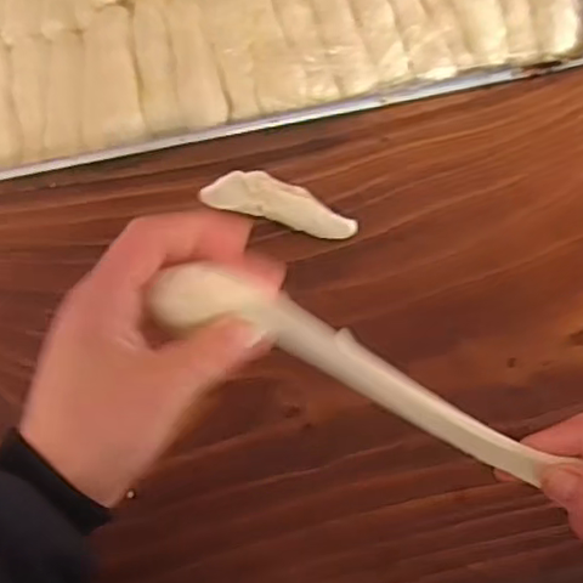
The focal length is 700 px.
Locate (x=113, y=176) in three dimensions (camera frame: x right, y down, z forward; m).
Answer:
(-0.115, -0.068, 0.474)

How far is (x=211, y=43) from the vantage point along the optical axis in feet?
1.73

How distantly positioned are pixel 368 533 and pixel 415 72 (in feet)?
1.03

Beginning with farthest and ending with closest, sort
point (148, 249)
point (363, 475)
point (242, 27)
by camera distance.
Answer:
point (242, 27), point (363, 475), point (148, 249)

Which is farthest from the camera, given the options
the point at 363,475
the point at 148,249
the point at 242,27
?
the point at 242,27

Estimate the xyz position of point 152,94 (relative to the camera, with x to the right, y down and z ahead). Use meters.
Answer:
(-0.095, -0.127, 0.517)

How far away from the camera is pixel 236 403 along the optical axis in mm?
396

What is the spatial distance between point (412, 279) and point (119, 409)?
0.741 feet

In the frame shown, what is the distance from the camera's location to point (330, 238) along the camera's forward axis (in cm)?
44.7

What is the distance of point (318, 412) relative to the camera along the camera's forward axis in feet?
1.30

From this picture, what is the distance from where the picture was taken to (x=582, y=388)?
409mm

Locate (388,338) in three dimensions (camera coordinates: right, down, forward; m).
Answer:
(0.058, 0.031, 0.430)

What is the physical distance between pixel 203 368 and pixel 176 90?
0.28 m

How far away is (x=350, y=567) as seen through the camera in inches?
14.09

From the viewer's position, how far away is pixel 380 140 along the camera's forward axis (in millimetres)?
480

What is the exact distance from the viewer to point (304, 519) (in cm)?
37.0

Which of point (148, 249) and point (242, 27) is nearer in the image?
point (148, 249)

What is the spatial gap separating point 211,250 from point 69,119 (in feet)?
0.85

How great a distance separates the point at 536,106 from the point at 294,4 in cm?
18.1

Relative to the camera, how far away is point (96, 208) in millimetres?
454

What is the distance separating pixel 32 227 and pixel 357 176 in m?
0.20
